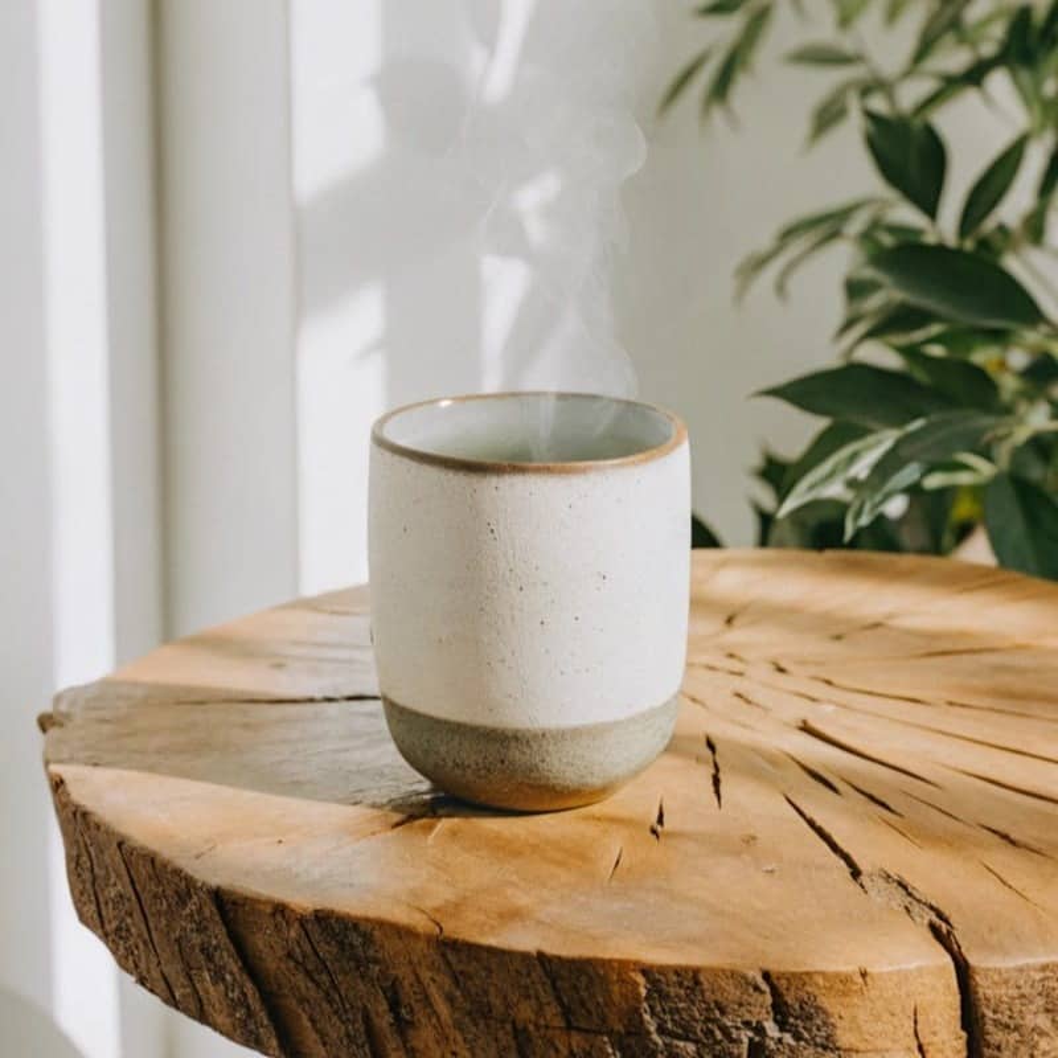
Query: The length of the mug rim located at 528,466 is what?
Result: about 0.077 metres
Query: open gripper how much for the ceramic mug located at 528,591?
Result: about 0.078 metres
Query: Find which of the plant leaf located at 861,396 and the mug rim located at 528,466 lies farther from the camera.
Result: the plant leaf
